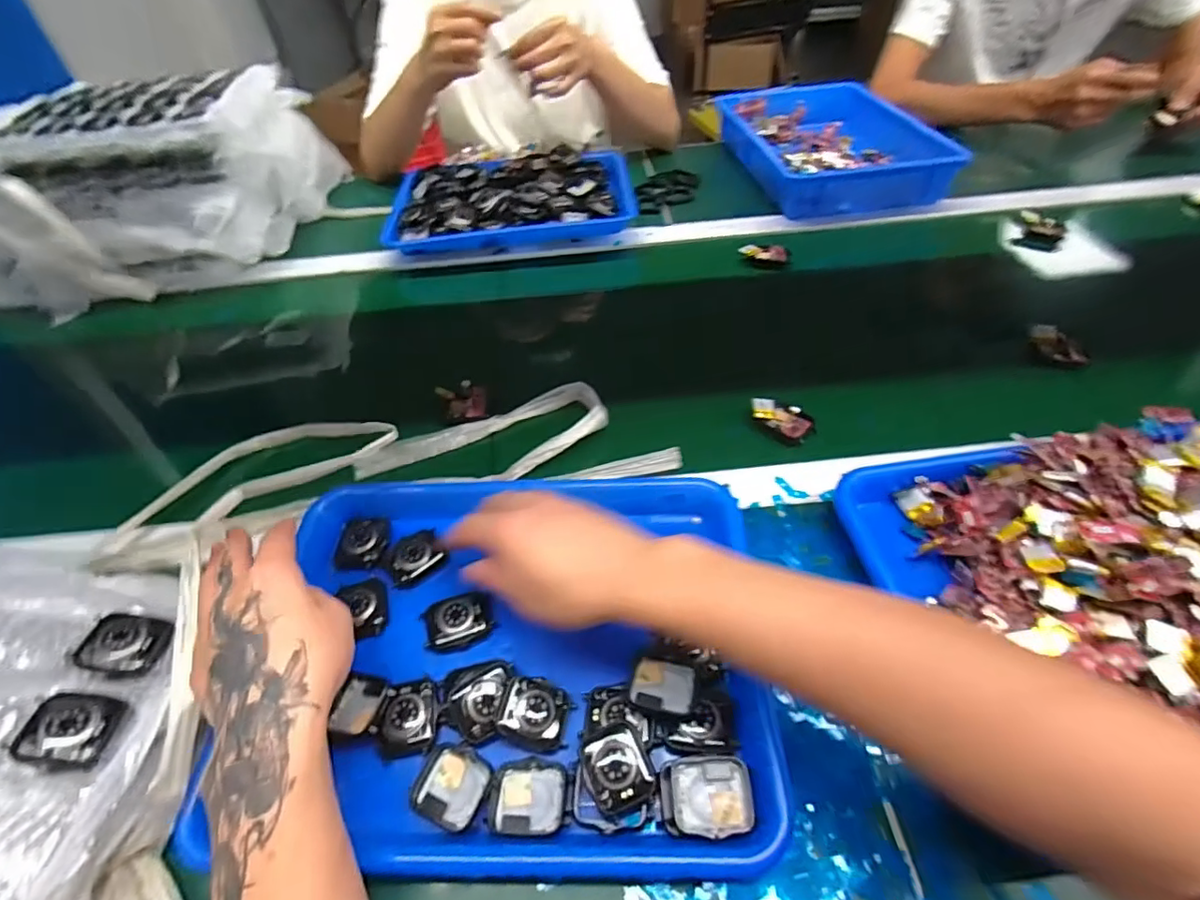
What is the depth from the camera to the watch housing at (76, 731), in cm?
30.4
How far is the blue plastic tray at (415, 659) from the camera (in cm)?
38.1
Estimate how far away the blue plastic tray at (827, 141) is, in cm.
86.4
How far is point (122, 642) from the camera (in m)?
0.33
